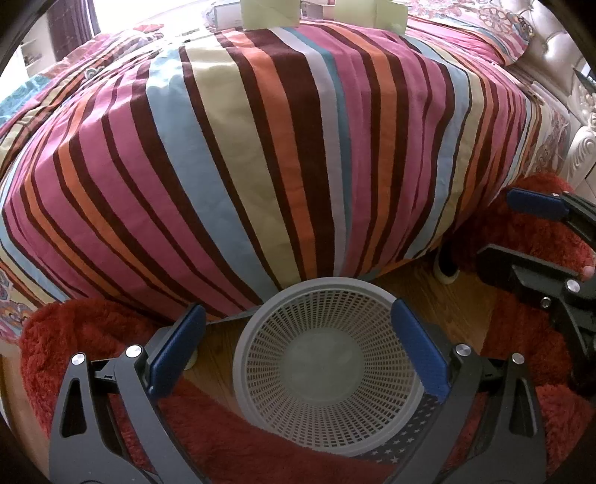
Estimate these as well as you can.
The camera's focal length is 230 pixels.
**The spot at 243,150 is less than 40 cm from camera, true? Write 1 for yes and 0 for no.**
1

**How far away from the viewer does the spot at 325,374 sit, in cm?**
35.4 cm

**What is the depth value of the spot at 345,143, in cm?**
17.2 cm

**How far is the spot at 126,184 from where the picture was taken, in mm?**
135 mm

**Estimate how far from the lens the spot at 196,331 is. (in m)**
0.093 m

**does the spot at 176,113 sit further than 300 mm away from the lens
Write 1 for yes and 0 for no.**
0

